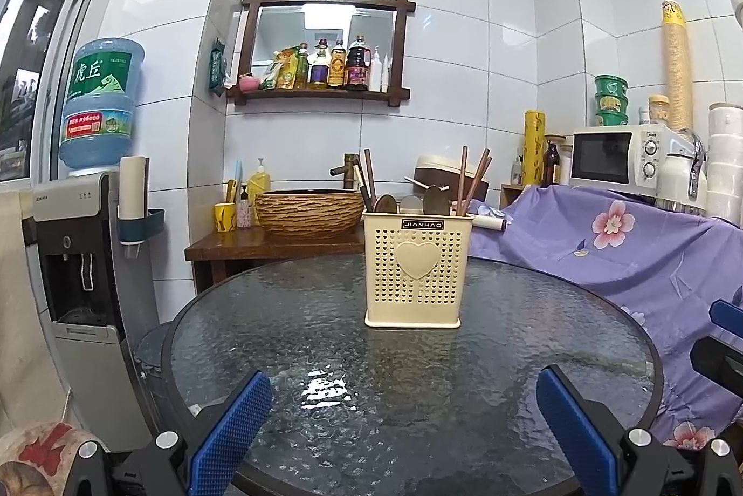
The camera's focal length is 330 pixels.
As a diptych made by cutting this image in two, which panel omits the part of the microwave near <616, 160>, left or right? left
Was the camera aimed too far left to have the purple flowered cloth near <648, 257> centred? yes
